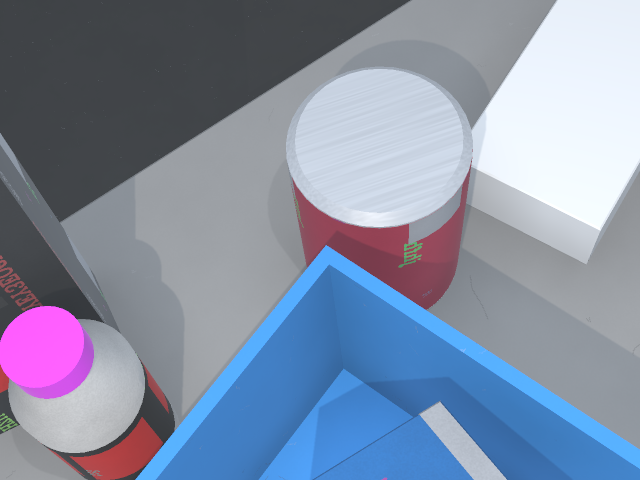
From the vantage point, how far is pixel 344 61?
543mm

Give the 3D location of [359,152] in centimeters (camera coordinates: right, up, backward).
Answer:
(1.5, 3.4, -39.0)

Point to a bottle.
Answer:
(84, 393)

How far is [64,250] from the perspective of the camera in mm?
402

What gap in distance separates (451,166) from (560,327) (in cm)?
12.6

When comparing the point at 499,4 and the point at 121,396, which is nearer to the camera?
the point at 121,396

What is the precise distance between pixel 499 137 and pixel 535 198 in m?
0.036

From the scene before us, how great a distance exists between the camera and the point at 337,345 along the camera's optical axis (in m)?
0.431

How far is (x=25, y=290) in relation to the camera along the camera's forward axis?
1.215ft

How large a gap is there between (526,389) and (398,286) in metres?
0.109

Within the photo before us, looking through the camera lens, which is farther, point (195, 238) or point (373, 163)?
point (195, 238)

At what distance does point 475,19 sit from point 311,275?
0.822 ft

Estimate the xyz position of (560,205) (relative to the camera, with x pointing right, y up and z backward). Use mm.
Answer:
(109, 16, -454)

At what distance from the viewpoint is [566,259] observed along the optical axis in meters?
0.484

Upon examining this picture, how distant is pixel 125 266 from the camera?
0.498m

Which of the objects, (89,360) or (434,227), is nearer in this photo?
(89,360)

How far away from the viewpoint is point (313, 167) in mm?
388

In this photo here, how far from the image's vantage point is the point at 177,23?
4.688 ft
